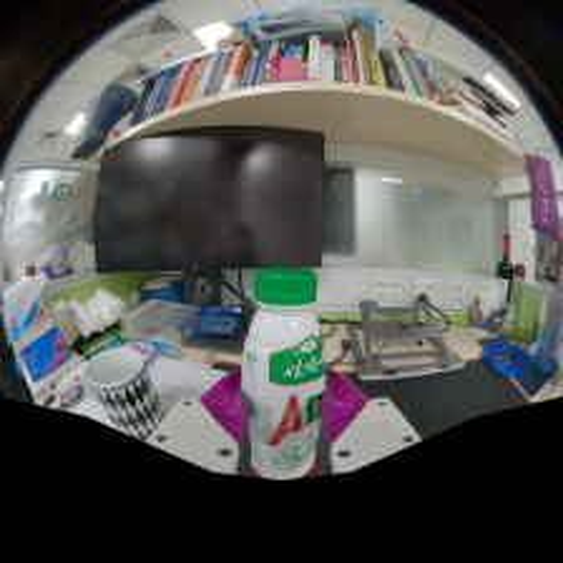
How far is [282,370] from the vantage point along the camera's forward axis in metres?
0.097

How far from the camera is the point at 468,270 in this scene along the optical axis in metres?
0.496

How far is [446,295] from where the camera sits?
495 mm

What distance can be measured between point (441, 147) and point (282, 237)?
1.577 feet

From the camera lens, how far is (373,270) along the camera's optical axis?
0.531m

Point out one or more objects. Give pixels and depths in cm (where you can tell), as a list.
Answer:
- white plastic bottle (287,370): 9.7 cm
- shelf (327,114): 34.0 cm
- white mug (116,383): 13.6 cm
- cluttered desk (466,398)
- large dark monitor (212,197): 42.8 cm
- blue box (219,325): 45.3 cm

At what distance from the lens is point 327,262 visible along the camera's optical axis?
0.571m

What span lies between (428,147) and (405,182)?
13.3 cm

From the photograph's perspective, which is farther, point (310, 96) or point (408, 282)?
point (408, 282)

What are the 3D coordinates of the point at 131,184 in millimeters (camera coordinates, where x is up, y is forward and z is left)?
(220, 379, 348)

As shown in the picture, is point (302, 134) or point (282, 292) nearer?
point (282, 292)

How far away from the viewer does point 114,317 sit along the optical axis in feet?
1.198

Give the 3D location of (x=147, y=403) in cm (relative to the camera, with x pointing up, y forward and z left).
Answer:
(-12.6, 16.4, 13.9)

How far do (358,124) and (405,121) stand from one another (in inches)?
4.34

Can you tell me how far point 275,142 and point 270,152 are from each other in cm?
2.9

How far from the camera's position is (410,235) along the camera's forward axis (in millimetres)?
516

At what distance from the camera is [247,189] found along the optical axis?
43.7 centimetres

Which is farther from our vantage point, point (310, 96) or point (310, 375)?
point (310, 96)
